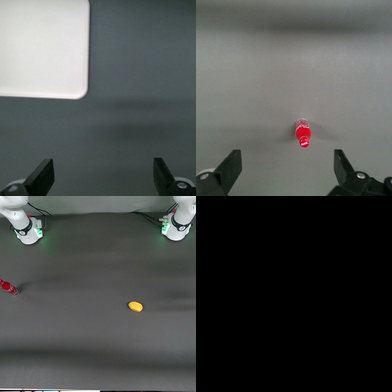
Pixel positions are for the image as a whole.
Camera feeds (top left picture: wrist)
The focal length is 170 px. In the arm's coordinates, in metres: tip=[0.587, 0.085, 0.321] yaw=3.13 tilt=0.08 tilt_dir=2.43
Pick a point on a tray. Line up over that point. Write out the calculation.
Tray: pixel (29, 44)
Going straight down, the gripper lands at: (102, 97)
Error right in the picture ≈ -0.182 m
Error up in the picture ≈ 0.143 m
Picture right, in the arm's axes = (cos(yaw), sin(yaw)) = (cos(3.13), sin(3.13)) = (-1.000, 0.012)
Picture up, in the arm's axes = (-sin(yaw), cos(yaw)) = (-0.012, -1.000)
Move = error right × picture right + error up × picture up = -0.182 × (-1.000, 0.012) + 0.143 × (-0.012, -1.000) = (0.180, -0.145) m
Target = tip + move = (0.587, 0.085) + (0.180, -0.145) = (0.767, -0.060) m
Distance to move = √(0.180² + (-0.145)²) = 0.231 m
Lined up before the move (within 0.02 m)? 0.231 ≥ 0.02, so no
